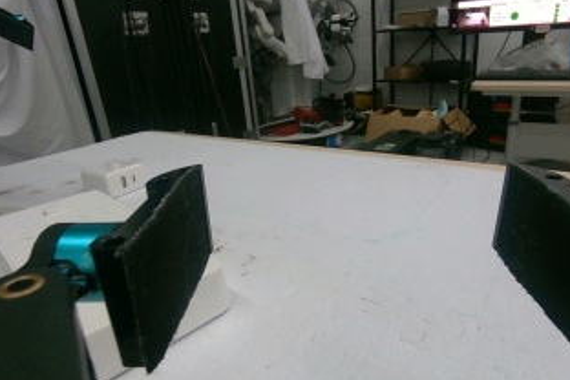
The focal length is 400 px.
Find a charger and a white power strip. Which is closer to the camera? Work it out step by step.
Charger: pixel (116, 178), depth ≈ 43.5 cm
White power strip: pixel (13, 229), depth ≈ 29.3 cm
Comparison: 29.3 < 43.5
Closer: white power strip
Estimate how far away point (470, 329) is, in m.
0.208
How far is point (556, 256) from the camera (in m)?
0.088
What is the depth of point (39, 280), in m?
0.063
